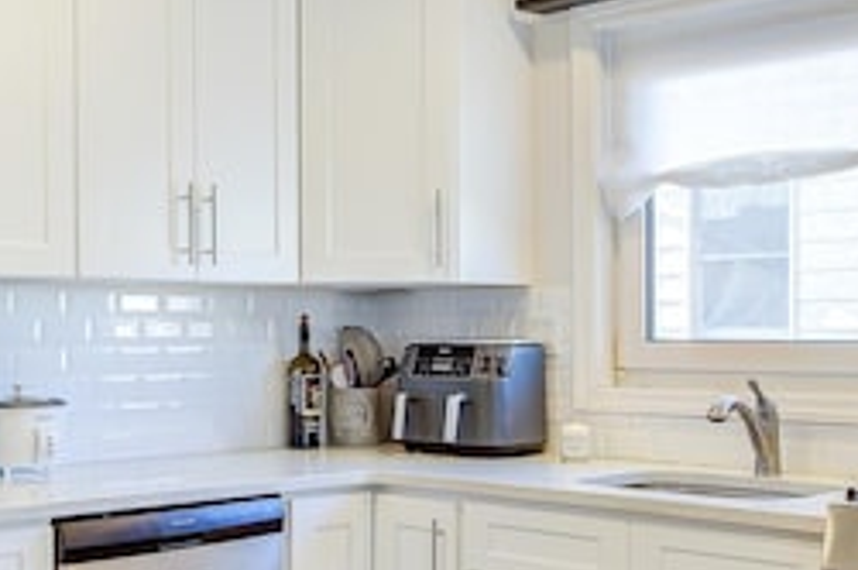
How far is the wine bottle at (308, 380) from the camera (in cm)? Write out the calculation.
Edge pixels: (304, 314), (308, 448)
Physical span ≈ 38.2 cm
Span in the image = sqrt((308 - 304)^2 + (448 - 314)^2) = 134 px
Focal length ≈ 1410 px
Depth = focal length * physical span / span in the image = 1410 * 38.2 / 134 = 402.0 cm
